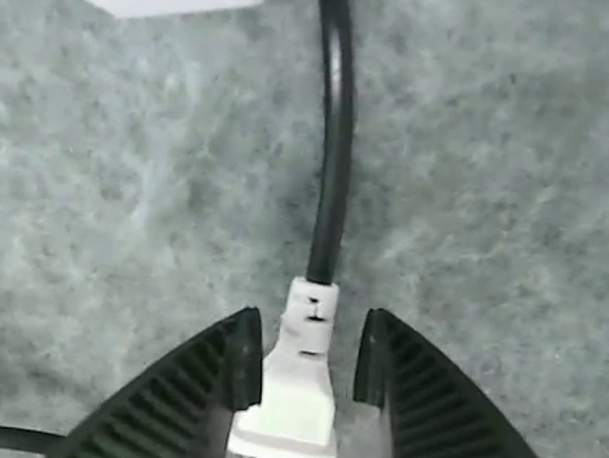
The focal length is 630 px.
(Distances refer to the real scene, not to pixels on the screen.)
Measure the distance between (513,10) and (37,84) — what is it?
9.1 cm

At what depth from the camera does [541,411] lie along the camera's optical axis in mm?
142

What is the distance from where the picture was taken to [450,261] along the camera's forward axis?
132 millimetres

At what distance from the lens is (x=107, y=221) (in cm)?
13.0

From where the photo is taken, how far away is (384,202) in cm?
12.9

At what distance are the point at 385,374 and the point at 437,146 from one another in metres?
0.047

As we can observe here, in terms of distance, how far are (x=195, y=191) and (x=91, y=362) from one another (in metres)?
0.045

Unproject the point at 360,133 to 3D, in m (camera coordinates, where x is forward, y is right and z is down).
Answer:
(0.125, 0.011, -0.019)

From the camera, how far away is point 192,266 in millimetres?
133

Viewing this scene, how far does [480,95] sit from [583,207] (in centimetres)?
3.2

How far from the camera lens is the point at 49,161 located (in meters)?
0.126

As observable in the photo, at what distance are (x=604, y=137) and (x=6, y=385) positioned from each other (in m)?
0.136

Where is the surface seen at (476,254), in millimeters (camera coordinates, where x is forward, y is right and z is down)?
(131, 36, 5)

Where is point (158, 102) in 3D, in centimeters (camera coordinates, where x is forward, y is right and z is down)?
(12.3, -2.8, -2.4)

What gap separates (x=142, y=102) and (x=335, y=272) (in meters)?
0.052

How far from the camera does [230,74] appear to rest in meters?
0.122

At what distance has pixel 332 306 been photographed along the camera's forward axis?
0.416ft

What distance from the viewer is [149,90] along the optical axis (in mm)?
122
